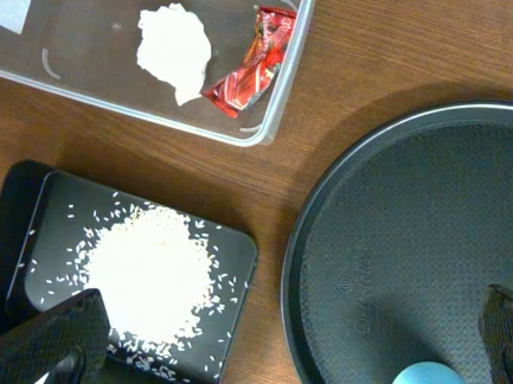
How much is the width of the tissue ball (cm)? Leave out the unit. 7.5
For this image, determine the depth of the shallow black tray. Report lengths in cm. Leave out the unit. 40.7
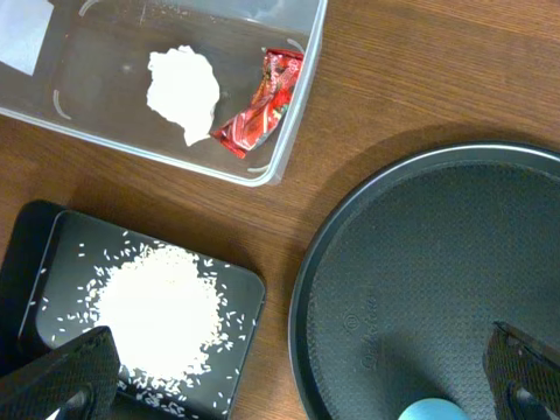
For this image, determine the depth of the shallow black tray. Report lengths in cm. Leave out the unit. 40.7
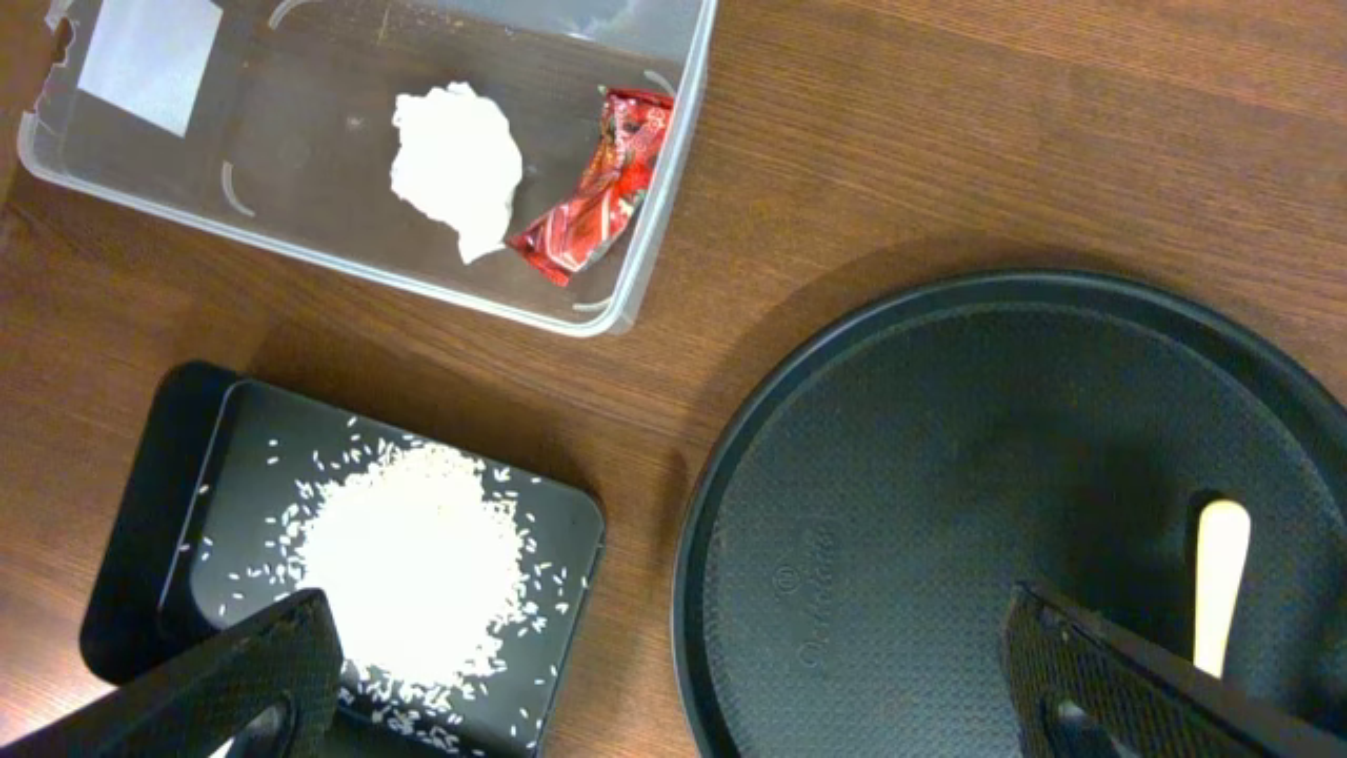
For this image, determine the depth of the shallow black tray. Report lengths in cm. Leave out the unit. 40.5
